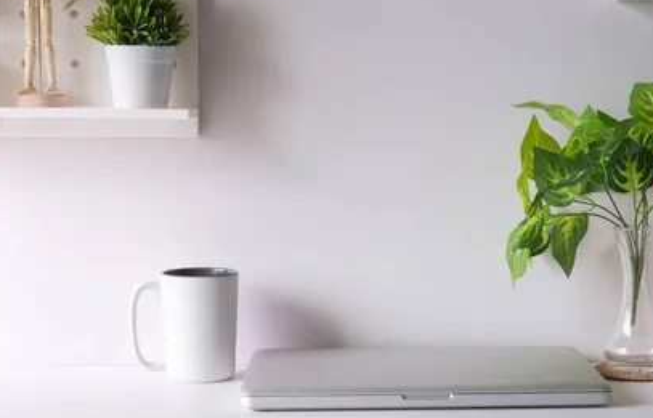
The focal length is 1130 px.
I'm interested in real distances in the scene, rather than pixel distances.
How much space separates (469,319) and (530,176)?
21 centimetres

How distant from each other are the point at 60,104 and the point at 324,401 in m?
0.47

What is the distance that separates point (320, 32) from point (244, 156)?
0.59ft

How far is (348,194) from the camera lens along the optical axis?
4.62ft

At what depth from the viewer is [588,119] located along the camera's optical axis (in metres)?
1.33

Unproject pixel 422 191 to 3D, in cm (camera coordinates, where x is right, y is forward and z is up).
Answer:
(12, 141, 2)

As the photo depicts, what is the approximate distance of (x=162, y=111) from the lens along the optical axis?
1274mm

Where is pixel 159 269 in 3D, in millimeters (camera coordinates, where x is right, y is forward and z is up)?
(-206, 1407, -75)

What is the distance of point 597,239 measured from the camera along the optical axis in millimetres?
1412

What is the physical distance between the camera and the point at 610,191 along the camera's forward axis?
1.39 metres

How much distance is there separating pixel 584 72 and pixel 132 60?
55 centimetres

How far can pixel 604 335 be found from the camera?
142 cm

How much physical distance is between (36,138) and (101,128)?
0.28ft

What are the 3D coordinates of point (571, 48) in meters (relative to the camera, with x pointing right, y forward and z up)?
(0.31, 1.40, 0.20)

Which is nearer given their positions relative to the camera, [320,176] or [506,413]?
[506,413]

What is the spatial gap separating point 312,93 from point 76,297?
1.26 ft

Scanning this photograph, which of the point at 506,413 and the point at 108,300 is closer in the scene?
the point at 506,413

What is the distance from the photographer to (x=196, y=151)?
4.59 ft

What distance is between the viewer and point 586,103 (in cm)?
140

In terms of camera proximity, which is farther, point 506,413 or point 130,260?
point 130,260

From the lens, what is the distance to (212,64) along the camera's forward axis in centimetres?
139
